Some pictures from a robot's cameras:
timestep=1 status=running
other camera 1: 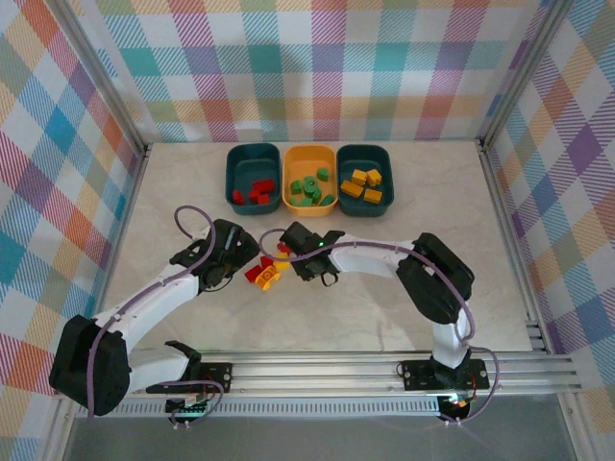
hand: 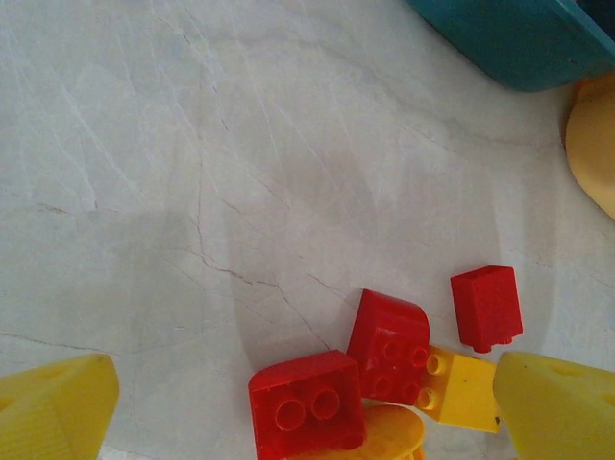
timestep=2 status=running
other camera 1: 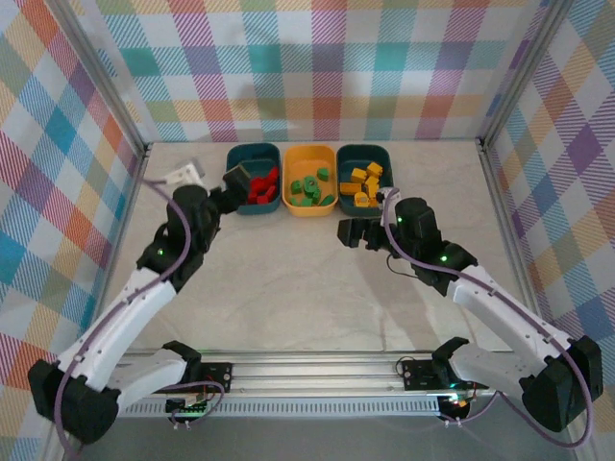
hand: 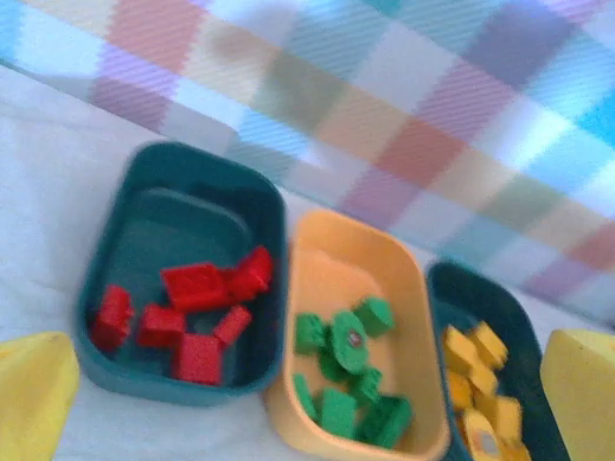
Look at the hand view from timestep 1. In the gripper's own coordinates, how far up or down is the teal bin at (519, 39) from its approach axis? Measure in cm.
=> Up: 7.7 centimetres
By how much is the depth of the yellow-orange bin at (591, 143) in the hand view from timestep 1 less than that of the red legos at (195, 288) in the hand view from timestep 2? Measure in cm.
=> 18.7 centimetres
